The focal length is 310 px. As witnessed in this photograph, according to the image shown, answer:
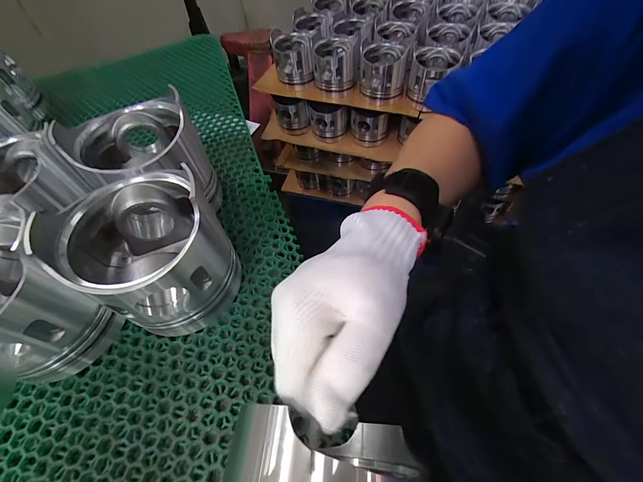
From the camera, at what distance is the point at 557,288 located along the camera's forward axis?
188 mm

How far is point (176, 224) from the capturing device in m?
0.26

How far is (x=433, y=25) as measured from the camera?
2.367 feet

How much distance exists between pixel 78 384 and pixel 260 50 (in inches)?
39.61

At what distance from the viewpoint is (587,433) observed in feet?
0.65

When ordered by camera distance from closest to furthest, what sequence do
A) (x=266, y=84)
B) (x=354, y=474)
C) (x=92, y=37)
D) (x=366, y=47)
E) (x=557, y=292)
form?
(x=354, y=474) < (x=557, y=292) < (x=366, y=47) < (x=266, y=84) < (x=92, y=37)

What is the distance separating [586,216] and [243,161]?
0.33 meters

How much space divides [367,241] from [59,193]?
0.890 feet

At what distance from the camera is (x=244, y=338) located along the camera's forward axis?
0.26m

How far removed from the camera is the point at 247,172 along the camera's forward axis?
36.9 cm

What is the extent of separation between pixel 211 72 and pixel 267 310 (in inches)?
16.86

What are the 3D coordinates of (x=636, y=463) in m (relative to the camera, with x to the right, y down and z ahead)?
(0.172, 0.121, 0.167)

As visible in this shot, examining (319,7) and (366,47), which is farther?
(319,7)

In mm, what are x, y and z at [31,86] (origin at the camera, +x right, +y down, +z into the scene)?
(-428, -229, 453)

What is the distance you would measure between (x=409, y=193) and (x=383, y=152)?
59.3cm

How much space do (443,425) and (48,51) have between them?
2.05m

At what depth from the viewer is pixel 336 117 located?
755 mm

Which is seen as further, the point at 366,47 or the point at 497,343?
the point at 366,47

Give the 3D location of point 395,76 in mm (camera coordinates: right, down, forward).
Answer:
(155, -346, 646)

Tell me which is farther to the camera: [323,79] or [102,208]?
[323,79]

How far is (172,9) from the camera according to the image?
95.7cm

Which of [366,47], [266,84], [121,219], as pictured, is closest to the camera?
[121,219]

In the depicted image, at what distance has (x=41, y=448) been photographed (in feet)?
0.72
